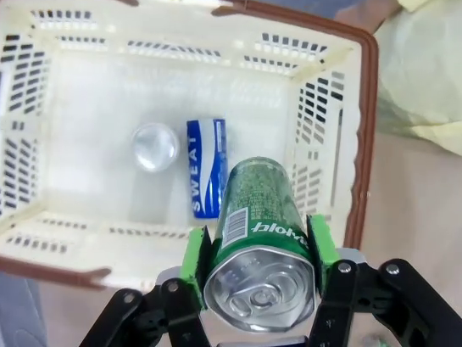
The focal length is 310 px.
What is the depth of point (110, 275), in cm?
23.8
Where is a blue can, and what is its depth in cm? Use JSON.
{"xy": [206, 165], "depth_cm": 39.1}
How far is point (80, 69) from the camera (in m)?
0.382
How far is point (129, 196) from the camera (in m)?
0.404
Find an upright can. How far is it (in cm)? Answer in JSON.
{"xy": [155, 146], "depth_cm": 39.6}
